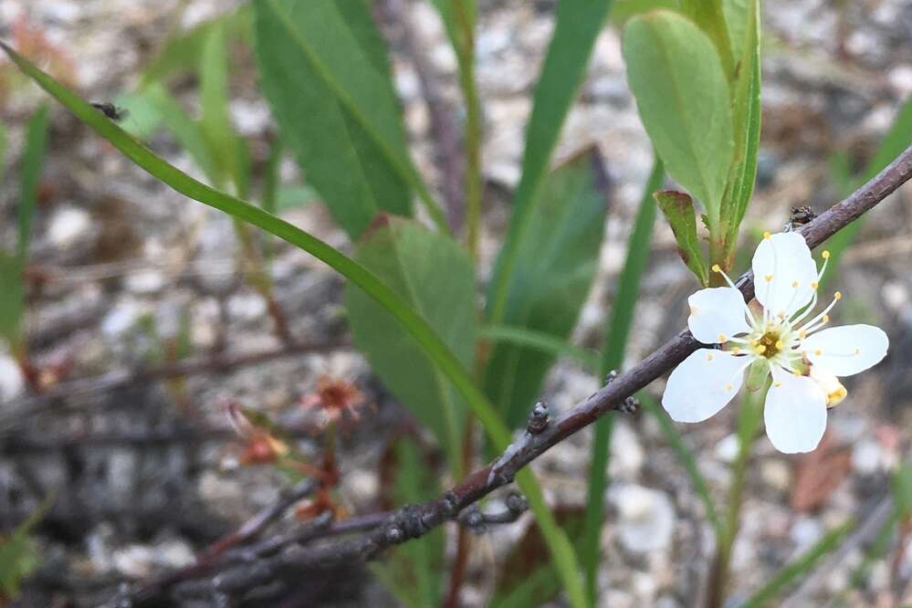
The camera sees the point at (177,422) at a depth of 350 mm.
The vector from the white flower at (772,349) to the point at (803,508) has a length of 123 mm.
From the lens, the white flower at (772,349) is about 232 mm away.
Relative to the camera, the brown twig at (813,235) sits at a depth of 220 mm.
Of the point at (569,243) and the point at (716,141), the one nearer the lens is the point at (716,141).
The z-distance from the camera to the point at (803,508) is 351 mm.
